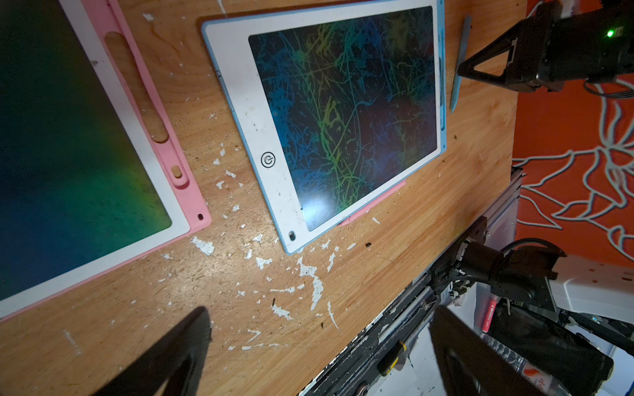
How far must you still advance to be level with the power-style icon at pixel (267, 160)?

4.7 in

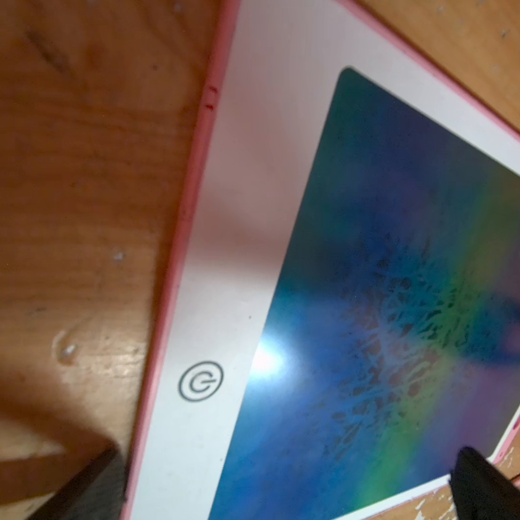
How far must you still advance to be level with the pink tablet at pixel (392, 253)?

1.8 in

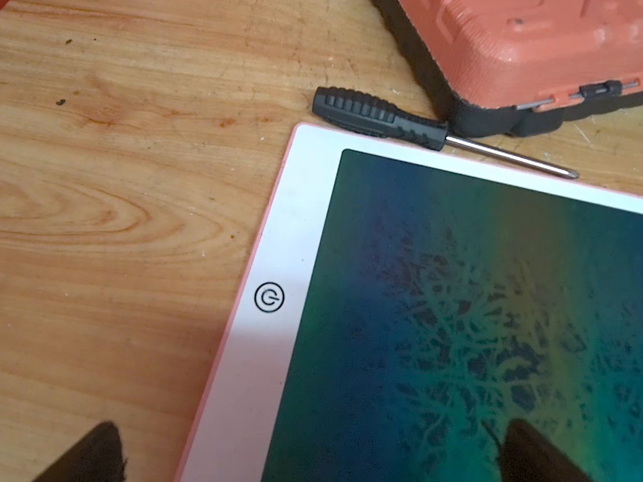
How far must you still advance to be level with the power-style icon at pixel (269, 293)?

2.8 in

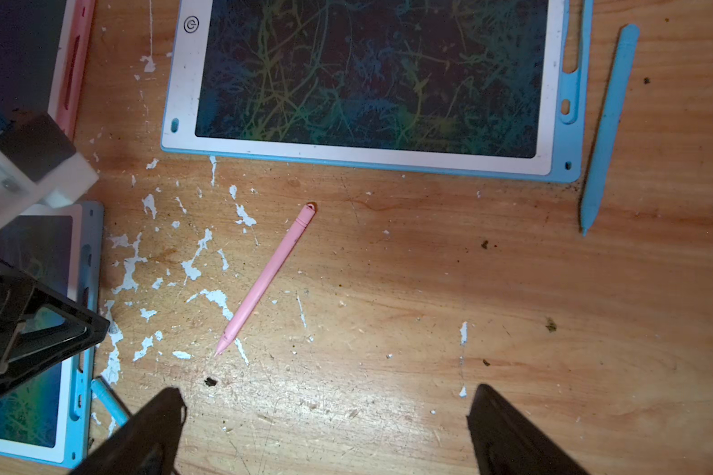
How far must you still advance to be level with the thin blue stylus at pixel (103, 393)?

3.5 in

